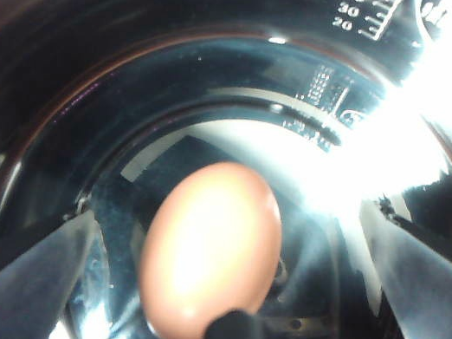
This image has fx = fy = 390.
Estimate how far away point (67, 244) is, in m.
0.110
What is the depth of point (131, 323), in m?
0.150
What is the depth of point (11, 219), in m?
0.146
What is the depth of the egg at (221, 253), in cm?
11.6
